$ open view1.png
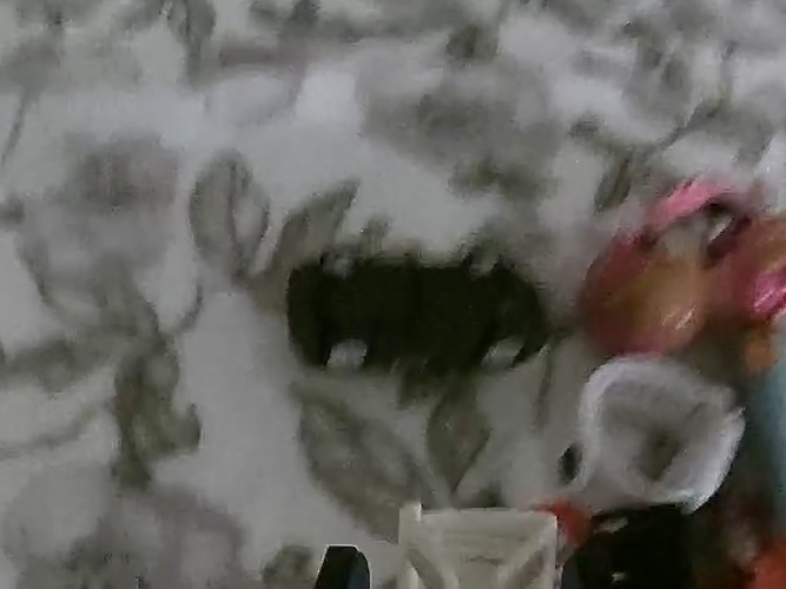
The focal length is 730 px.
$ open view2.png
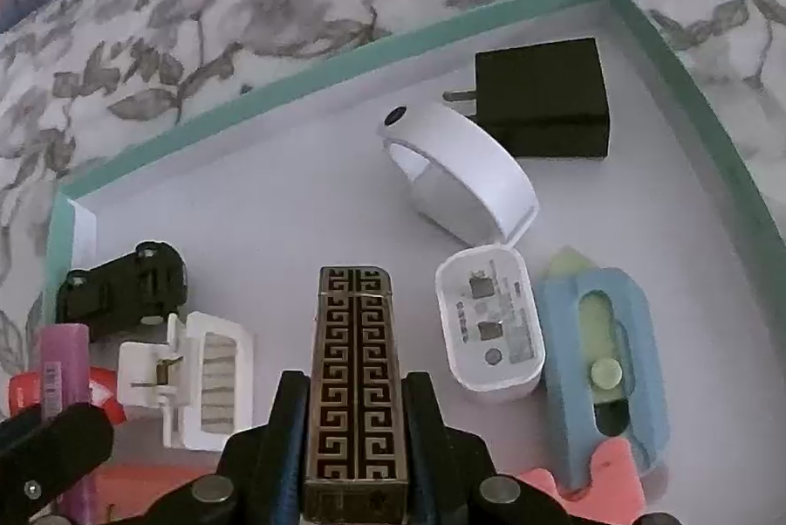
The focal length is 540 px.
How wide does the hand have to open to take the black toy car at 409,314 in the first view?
Around 0.035m.
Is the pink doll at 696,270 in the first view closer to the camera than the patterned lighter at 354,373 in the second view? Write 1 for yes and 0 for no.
0
